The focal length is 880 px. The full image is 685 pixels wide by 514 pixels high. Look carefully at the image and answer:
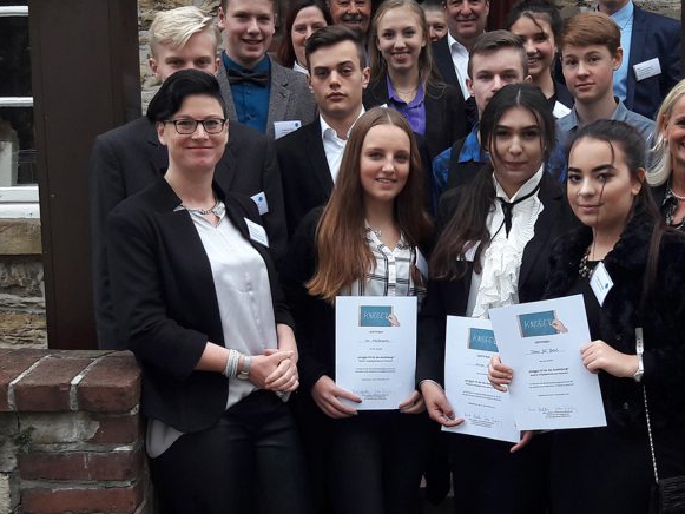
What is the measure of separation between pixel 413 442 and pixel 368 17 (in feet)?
8.04

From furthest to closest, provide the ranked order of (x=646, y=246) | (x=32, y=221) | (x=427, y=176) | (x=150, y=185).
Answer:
(x=32, y=221), (x=427, y=176), (x=150, y=185), (x=646, y=246)

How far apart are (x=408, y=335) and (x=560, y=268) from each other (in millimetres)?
499

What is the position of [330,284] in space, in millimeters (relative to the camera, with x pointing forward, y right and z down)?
(2592, -34, 81)

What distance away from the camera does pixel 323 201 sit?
3.10 meters

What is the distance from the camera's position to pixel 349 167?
8.71 feet

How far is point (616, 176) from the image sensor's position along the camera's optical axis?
2229 millimetres

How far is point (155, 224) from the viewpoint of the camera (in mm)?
2400

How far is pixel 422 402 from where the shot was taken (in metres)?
2.57

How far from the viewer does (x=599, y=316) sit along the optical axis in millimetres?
2223

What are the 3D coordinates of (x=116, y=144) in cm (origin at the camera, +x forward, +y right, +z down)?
(281, -71, -36)

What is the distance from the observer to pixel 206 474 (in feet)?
8.00

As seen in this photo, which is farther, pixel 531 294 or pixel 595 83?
pixel 595 83

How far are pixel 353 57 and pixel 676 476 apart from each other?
5.60 ft

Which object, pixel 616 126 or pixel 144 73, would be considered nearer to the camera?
pixel 616 126

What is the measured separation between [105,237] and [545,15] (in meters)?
1.99

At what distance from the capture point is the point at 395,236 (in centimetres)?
271

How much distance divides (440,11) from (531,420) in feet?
9.33

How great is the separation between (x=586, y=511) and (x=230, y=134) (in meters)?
1.63

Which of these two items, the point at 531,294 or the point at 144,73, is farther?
the point at 144,73

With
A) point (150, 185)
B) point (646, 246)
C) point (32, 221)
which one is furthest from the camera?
point (32, 221)

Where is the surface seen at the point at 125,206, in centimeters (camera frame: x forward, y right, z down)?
(240, -58, -14)

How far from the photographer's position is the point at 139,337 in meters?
2.33
